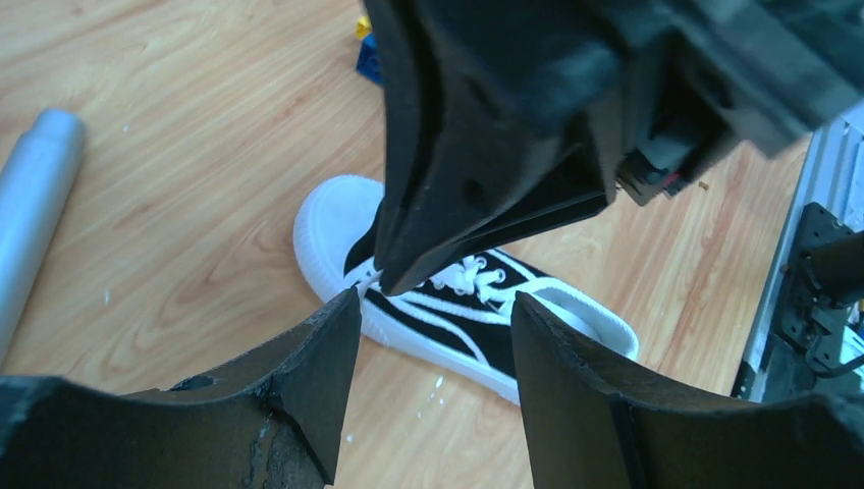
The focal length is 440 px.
To line up with the silver cylinder, the gripper must shift left.
Measured along the approach axis, the fingertips are short of the shoe by 6cm.
The approach-axis offset between the TCP and the silver cylinder is 13cm.
